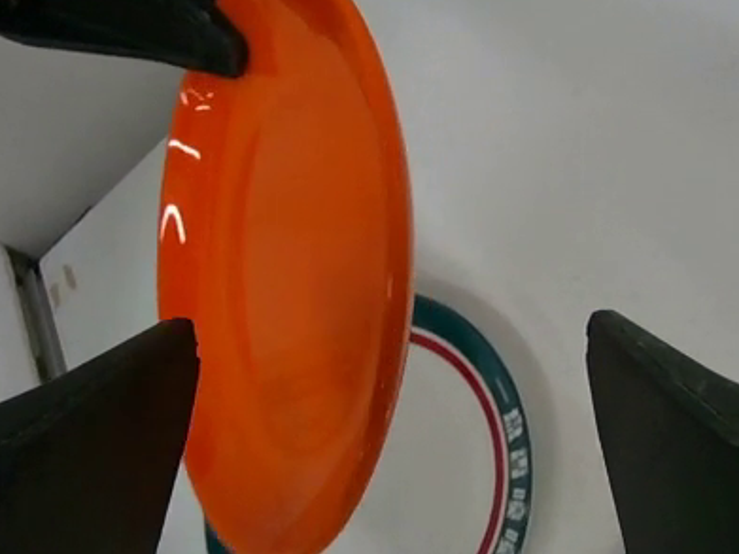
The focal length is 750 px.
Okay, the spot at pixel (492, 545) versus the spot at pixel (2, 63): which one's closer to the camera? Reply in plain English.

The spot at pixel (492, 545) sits closer.

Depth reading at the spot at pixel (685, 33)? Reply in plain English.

Around 39.3 cm.

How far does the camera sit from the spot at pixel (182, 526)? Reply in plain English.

About 46.0 cm.

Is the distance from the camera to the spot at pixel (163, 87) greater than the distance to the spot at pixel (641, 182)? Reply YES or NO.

YES

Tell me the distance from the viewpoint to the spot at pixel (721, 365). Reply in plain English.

Depth: 32.5 cm.

